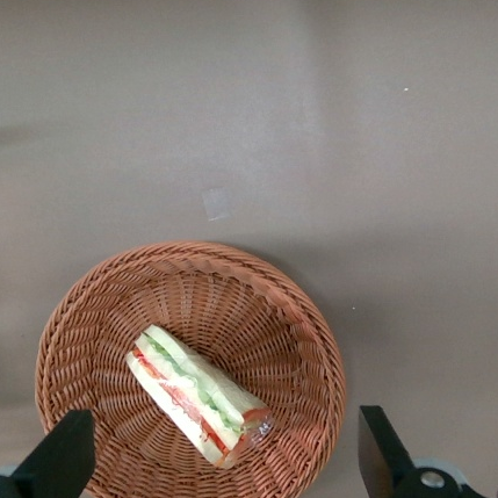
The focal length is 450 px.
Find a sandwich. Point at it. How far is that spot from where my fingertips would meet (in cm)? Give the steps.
Where the fingertips would meet: at (223, 393), depth ≈ 16.3 cm
Sandwich: at (193, 394), depth ≈ 39.0 cm
Forward = object depth − fingertip depth = 39.0 − 16.3 = 22.7 cm
Right of the fingertips ≈ -4.3 cm
Down from the fingertips ≈ 7.3 cm
Distance = √(forward² + right² + down²) = √(22.7² + (-4.3)² + 7.3²) = 24.2 cm
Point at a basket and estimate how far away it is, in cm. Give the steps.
Location: (102, 311)
Opposite edges: (35, 381), (345, 381)
Size in the image = 345 − 35 = 310 px
Physical size ≈ 29.8 cm
Distance from the camera = focal length × physical size / size in the image = 450 × 29.8 / 310 = 43.3 cm
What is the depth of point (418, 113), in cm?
44.1
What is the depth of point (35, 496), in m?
0.110
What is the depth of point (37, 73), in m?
0.451
